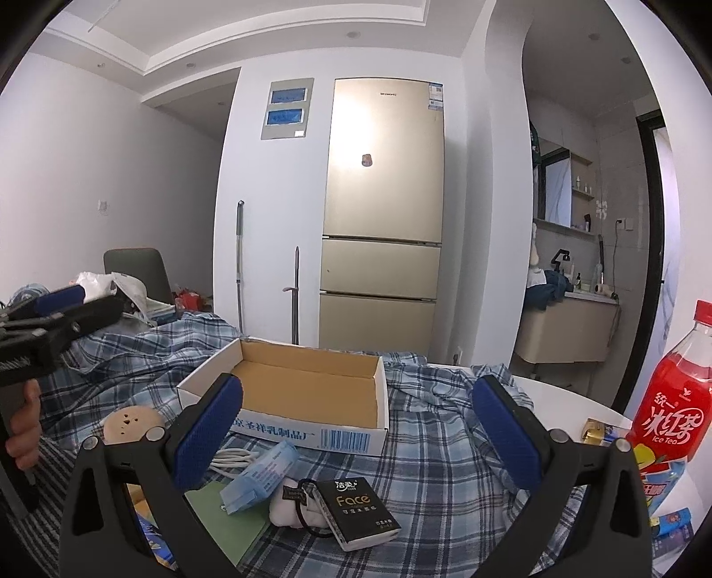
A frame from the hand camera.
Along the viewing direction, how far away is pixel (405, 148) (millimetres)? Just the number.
1065

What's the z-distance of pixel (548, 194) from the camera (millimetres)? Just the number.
1577

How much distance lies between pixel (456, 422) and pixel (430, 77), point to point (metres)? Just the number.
2.058

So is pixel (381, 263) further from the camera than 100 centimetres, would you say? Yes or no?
yes

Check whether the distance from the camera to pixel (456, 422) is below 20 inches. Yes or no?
yes

